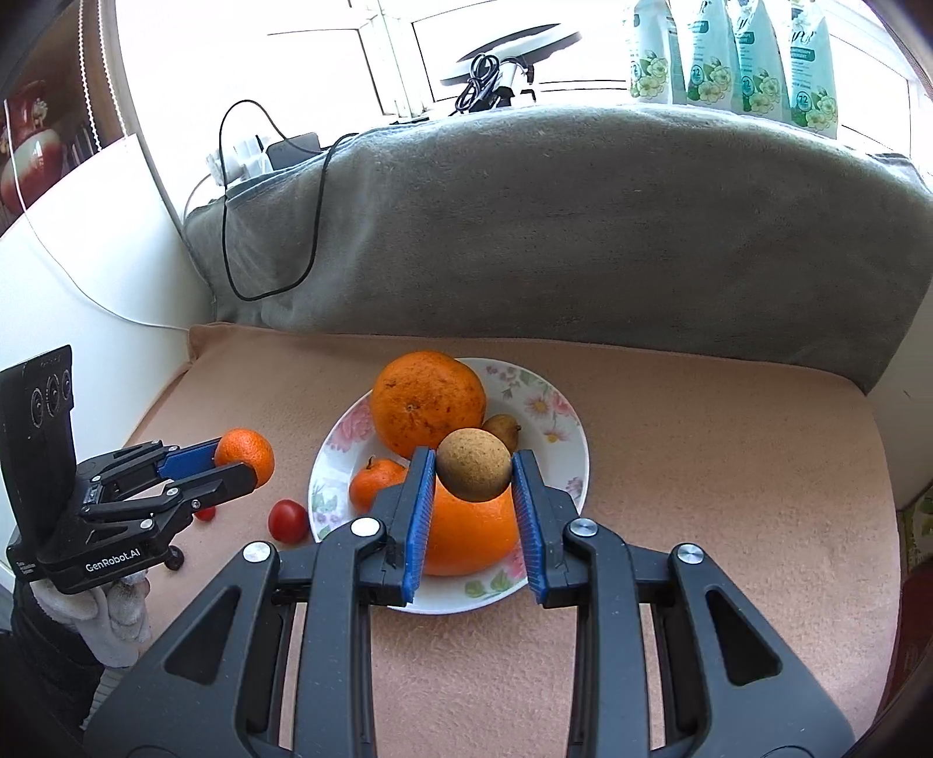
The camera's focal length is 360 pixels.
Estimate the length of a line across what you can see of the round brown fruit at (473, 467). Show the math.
Physical size ≈ 2.6 cm
Edges: (473, 428), (473, 502)
Size in pixels = 502 − 428 = 74 px
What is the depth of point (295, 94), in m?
0.571
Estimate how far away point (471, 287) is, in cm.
25.8
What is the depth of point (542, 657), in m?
0.138
